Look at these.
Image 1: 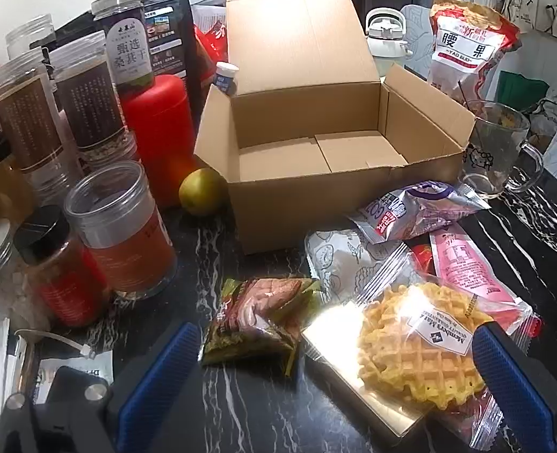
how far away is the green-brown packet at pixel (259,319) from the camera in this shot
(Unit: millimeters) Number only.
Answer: 220
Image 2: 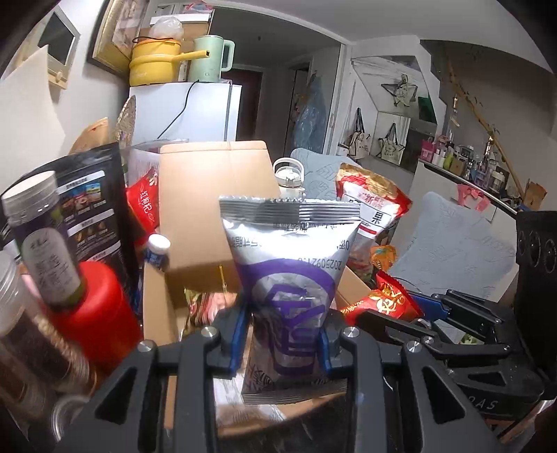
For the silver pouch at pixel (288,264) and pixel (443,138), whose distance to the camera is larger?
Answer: pixel (443,138)
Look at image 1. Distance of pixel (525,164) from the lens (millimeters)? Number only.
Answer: 411
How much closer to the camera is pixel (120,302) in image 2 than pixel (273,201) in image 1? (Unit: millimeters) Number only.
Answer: 117
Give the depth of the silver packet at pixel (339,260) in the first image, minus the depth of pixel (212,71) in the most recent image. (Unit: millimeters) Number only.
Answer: -434
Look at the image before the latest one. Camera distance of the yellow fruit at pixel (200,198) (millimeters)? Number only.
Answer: 359
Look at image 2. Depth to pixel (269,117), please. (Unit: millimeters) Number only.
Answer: 3158
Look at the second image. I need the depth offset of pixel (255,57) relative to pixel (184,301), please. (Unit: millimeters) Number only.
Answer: 2051
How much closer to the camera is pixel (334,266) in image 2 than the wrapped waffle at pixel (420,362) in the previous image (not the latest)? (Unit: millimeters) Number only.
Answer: 76
